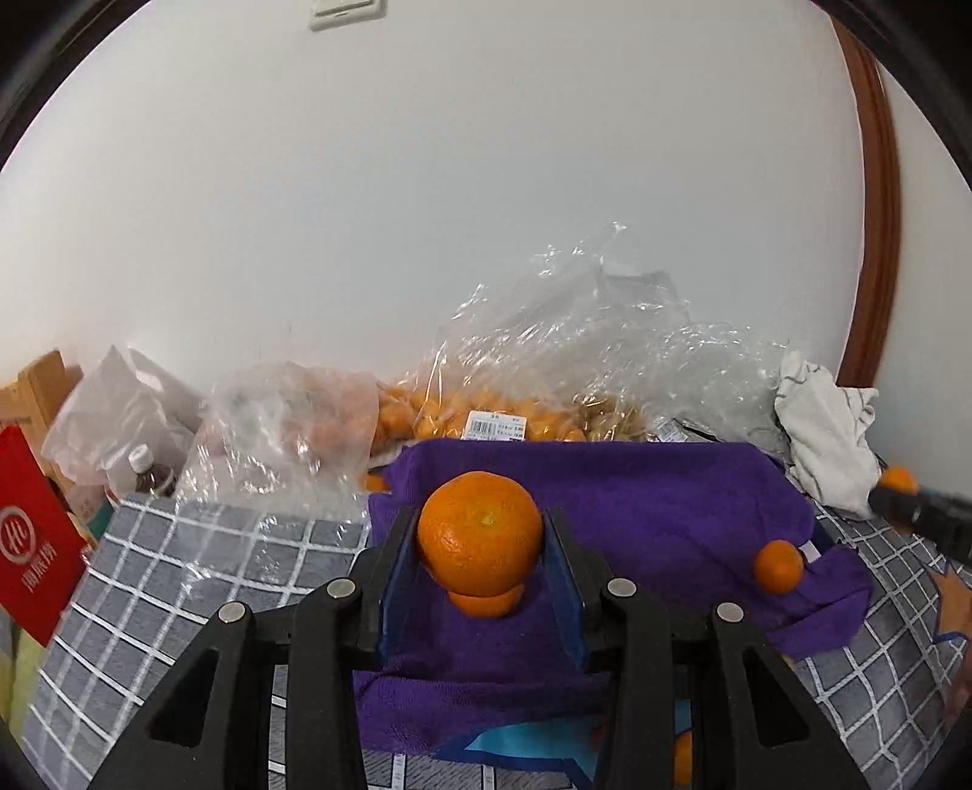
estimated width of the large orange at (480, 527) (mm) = 36
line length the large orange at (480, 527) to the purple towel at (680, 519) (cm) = 24.2
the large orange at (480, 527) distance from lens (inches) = 3.9
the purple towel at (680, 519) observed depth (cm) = 26.9
